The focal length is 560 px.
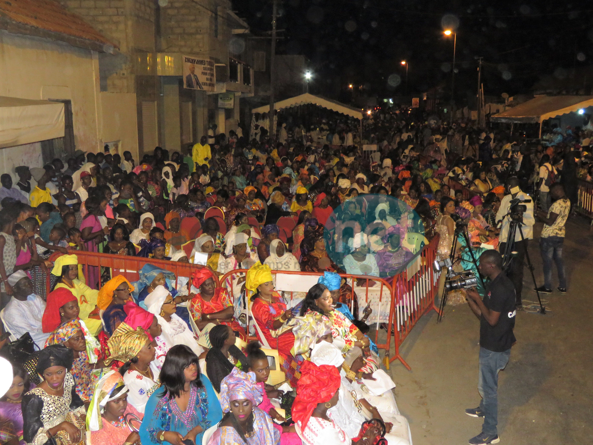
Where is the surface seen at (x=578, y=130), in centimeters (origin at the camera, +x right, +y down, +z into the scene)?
(1325, -432, 2648)

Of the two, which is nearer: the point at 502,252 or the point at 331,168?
the point at 502,252

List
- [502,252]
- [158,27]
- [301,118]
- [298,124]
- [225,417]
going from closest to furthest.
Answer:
[225,417] → [502,252] → [158,27] → [298,124] → [301,118]

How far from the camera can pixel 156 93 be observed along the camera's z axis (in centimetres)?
1892

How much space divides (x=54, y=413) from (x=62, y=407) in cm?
9

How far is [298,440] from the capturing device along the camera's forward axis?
4316 millimetres

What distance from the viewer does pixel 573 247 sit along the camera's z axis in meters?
11.7

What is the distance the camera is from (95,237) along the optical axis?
25.3 ft

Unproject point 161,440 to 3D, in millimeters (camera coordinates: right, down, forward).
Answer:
(-956, 1545, 4008)

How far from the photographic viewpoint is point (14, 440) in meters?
3.87

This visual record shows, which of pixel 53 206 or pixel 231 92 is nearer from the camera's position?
pixel 53 206

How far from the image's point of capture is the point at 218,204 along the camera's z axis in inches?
364

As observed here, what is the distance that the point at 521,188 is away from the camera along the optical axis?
1430 centimetres

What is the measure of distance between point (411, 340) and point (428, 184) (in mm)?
4748

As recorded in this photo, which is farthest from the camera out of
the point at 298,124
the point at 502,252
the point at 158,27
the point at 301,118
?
the point at 301,118

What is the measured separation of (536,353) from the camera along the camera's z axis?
7.15m

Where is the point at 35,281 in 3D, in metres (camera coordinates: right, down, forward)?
(-3.17, 0.72, 6.85)

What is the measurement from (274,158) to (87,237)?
31.6ft

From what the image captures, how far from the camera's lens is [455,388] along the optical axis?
6324mm

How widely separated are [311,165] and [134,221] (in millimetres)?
7226

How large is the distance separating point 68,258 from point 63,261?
2.5 inches

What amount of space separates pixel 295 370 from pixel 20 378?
2.36 metres

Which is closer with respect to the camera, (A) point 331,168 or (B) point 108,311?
(B) point 108,311
